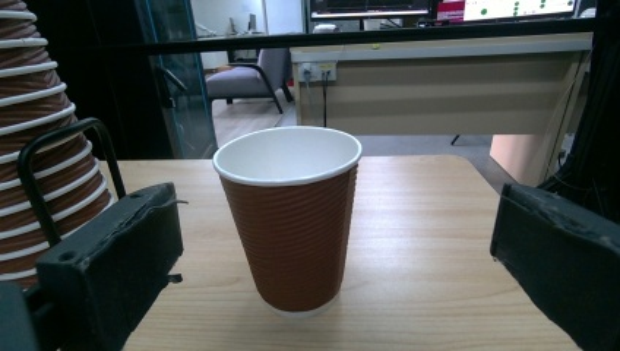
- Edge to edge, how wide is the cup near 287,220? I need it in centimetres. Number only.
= 6.9
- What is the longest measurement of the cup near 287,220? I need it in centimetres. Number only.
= 12.1
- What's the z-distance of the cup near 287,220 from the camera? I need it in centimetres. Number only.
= 16.5
